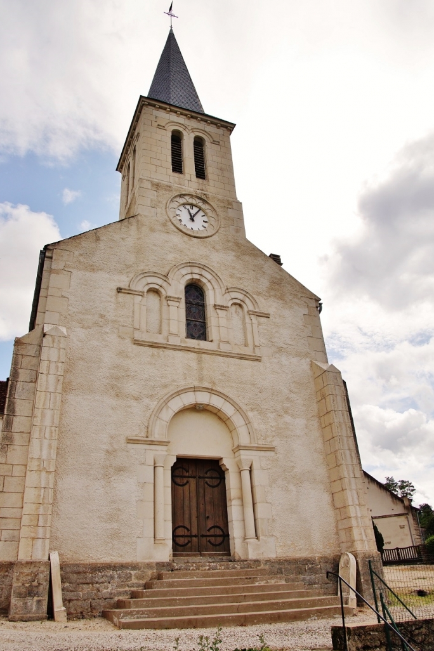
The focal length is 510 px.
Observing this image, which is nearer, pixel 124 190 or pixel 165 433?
pixel 165 433

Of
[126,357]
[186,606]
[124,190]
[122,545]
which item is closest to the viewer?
[186,606]

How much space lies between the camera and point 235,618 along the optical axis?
26.4 feet

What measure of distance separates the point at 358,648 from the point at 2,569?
6.12m

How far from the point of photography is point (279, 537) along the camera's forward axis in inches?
447

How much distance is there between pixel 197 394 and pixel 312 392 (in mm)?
3302

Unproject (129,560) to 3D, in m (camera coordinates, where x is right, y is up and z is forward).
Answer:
(-1.70, -4.57, 9.96)

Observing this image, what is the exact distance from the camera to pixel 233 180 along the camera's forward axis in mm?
17041

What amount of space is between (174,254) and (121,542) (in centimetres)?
745

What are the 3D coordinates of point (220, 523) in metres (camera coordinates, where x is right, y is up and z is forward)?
(0.08, -4.48, 11.58)

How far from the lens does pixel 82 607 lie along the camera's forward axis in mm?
9143

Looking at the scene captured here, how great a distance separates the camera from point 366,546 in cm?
1146

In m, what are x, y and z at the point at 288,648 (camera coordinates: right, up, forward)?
(0.91, -4.12, 6.56)

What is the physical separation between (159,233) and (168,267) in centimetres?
111

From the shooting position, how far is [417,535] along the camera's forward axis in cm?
2617

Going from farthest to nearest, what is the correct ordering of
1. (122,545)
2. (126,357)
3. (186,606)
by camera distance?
(126,357), (122,545), (186,606)

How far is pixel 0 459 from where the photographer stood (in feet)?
32.0

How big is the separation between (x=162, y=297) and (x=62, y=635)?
26.1ft

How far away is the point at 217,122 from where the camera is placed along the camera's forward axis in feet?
59.8

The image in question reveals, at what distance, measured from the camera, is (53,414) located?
10.2 meters

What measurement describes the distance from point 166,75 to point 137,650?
1999cm

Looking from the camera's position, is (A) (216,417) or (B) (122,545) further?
(A) (216,417)

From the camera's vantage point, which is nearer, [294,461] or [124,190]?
[294,461]
